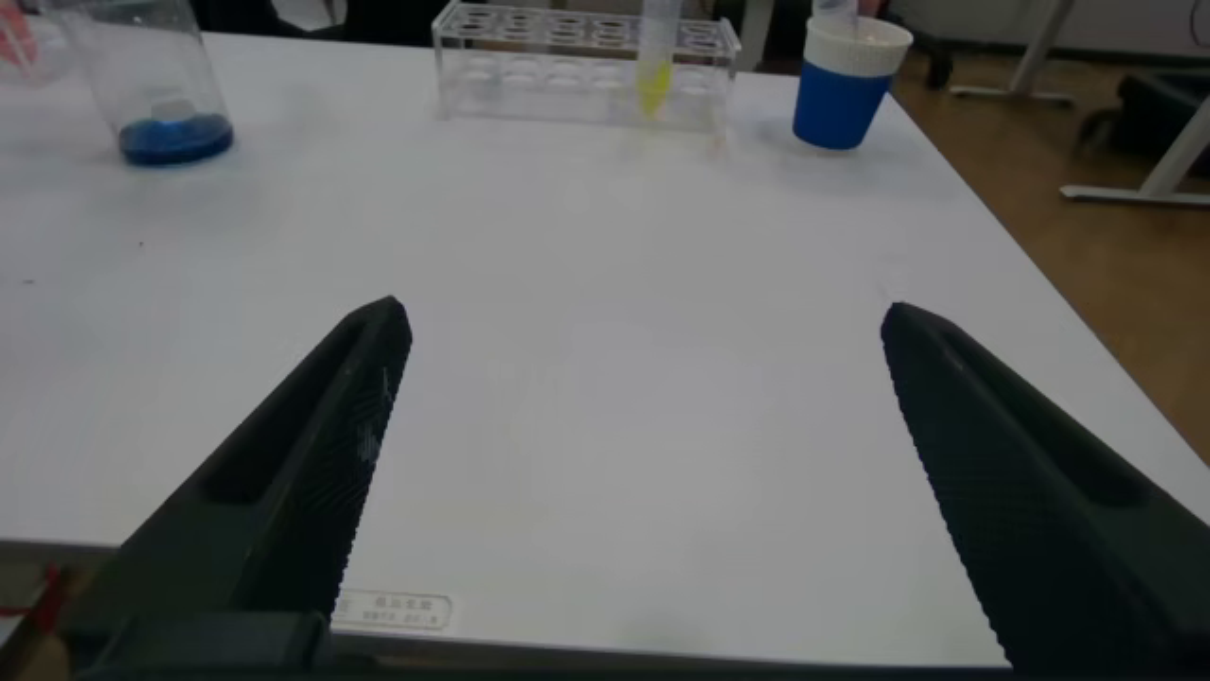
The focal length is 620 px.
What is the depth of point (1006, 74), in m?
2.906
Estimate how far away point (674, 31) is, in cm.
46.9
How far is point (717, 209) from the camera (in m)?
0.429
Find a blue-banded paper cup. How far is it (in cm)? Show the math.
Location: (851, 59)
Edge pixels: (802, 76), (888, 89)
Apparent size = √((888 - 802)² + (89 - 76)²) = 87 px
Actual size ≈ 6.5 cm
Distance from the camera = focal length × actual size / apparent size = 620 × 6.5 / 87 = 46.3 cm
